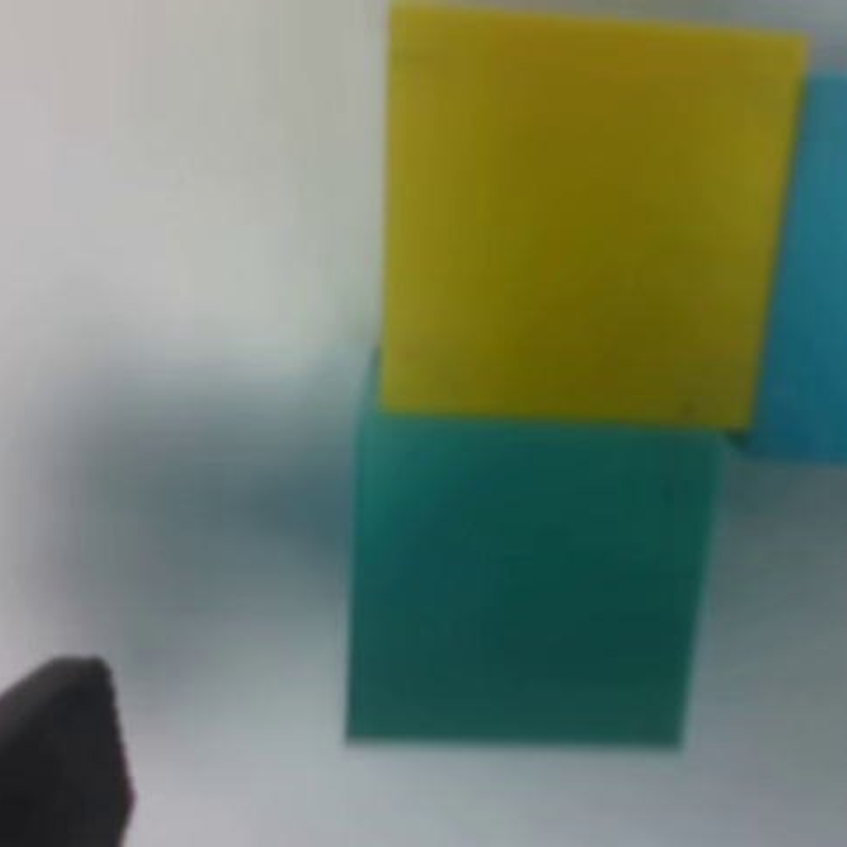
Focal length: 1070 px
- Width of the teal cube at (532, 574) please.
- approximately 1.6 inches
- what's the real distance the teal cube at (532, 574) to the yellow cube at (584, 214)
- approximately 1.6 inches
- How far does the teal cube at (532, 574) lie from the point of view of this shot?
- approximately 4.8 inches
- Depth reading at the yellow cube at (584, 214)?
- approximately 4.4 inches
